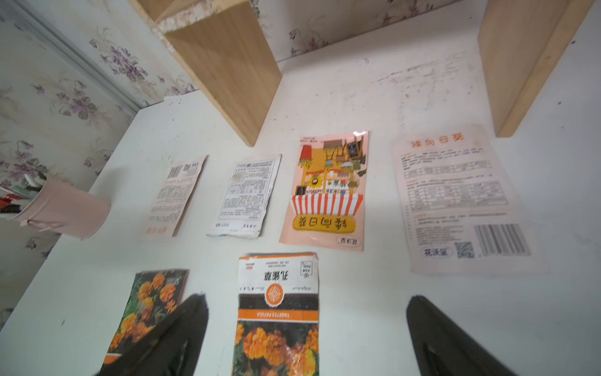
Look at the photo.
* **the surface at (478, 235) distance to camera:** 22cm
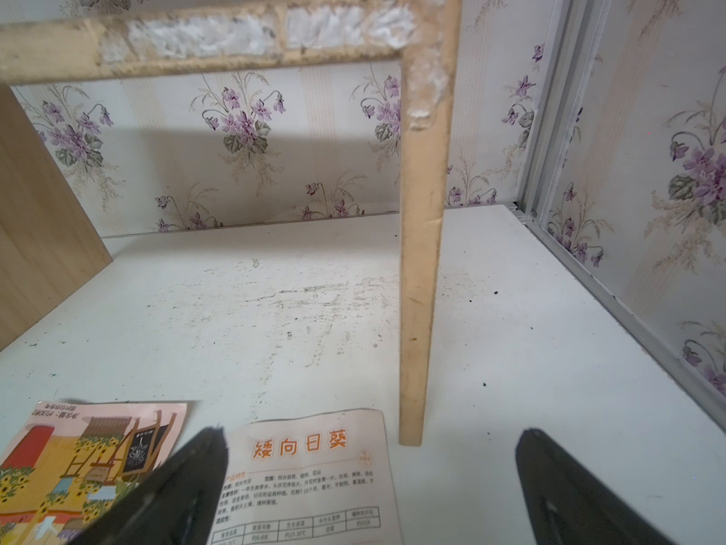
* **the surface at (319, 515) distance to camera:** 17cm
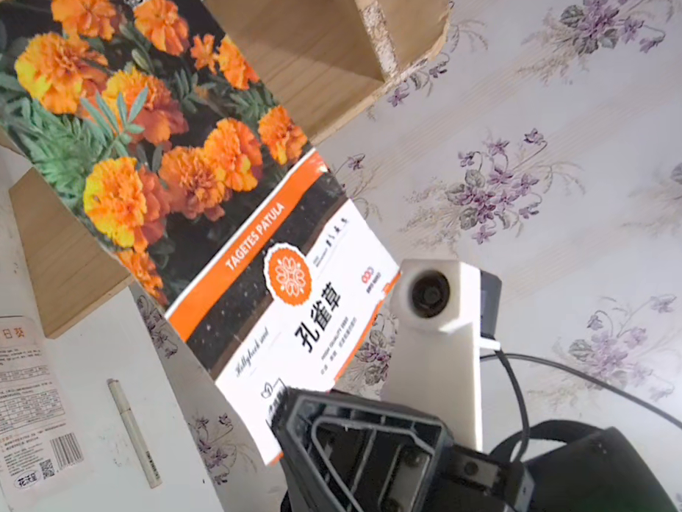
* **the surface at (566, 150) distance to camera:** 73cm
